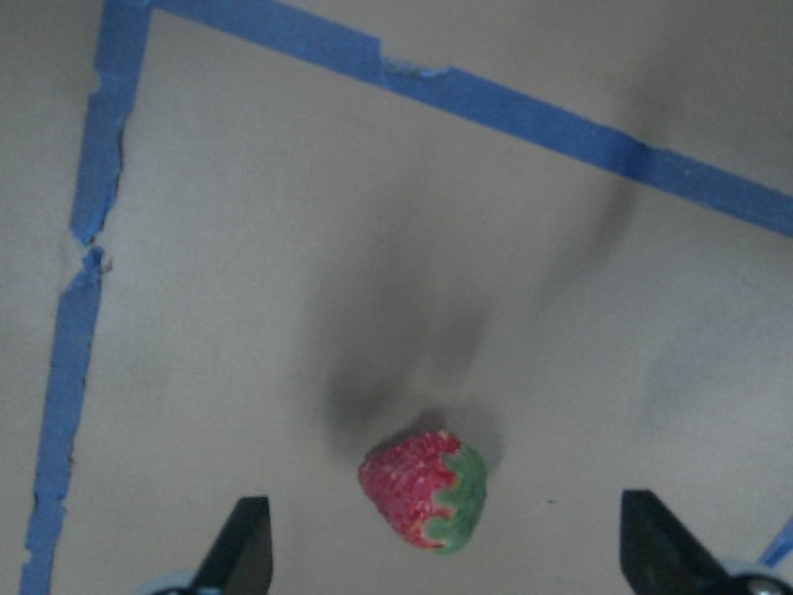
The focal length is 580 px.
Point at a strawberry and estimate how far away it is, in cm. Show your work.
Position in the image: (423, 482)
Endpoints: (391, 447), (473, 528)
Apparent span = sqrt((473 - 391)^2 + (528 - 447)^2) = 115 px
Real span: about 3.1 cm
Distance = focal length * real span / apparent span = 580 * 3.1 / 115 = 15.6 cm
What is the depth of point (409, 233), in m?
0.149
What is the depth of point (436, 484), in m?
0.151
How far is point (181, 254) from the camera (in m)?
0.147
